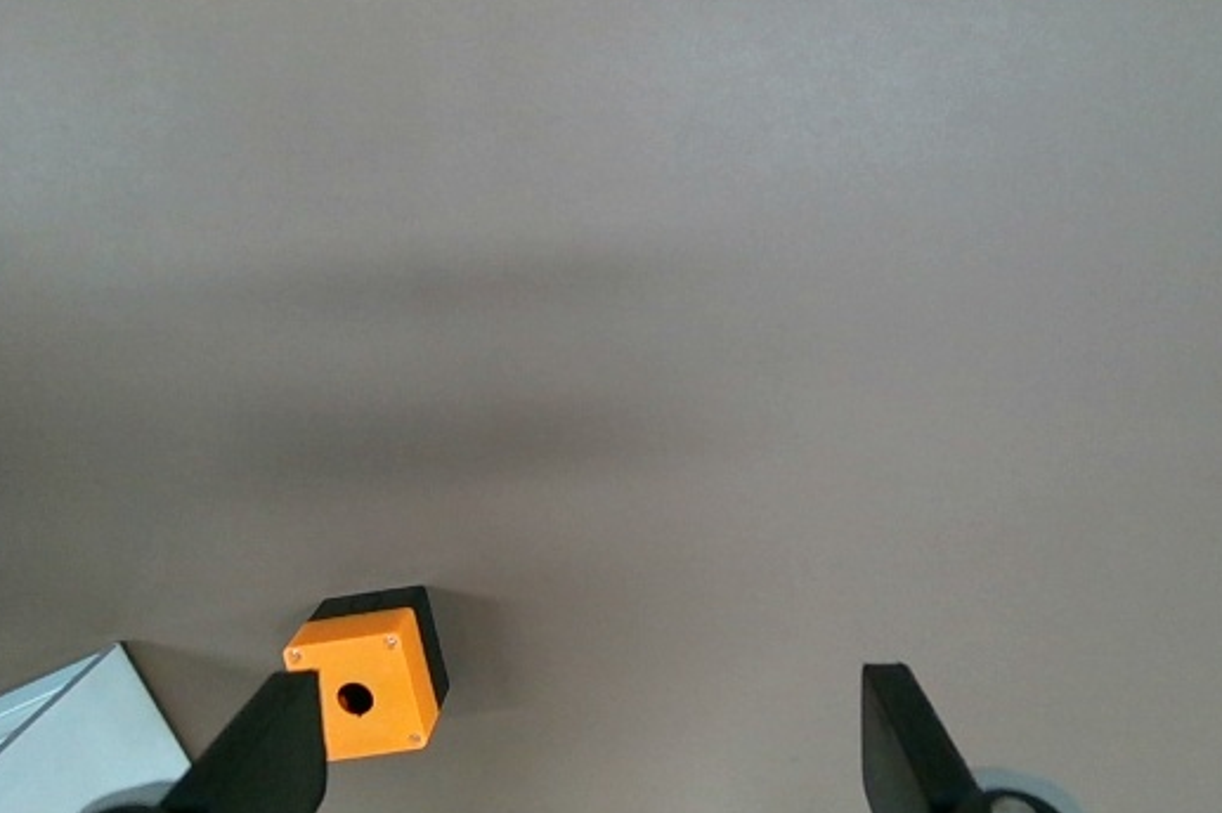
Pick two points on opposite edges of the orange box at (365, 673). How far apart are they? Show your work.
True size ≈ 9.6 cm
Edges: (355, 597), (377, 754)
Apparent size = √((377 − 355)² + (754 − 597)²) = 159 px
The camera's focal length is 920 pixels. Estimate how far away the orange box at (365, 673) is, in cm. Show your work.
Depth = focal length × true size / apparent size = 920 × 9.6 / 159 = 55.5 cm
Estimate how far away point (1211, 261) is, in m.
0.540
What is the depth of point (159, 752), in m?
0.597
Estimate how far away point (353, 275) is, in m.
0.555
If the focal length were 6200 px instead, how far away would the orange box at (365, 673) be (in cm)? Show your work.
Depth = focal length × true size / apparent size = 6200 × 9.6 / 159 = 374.3 cm
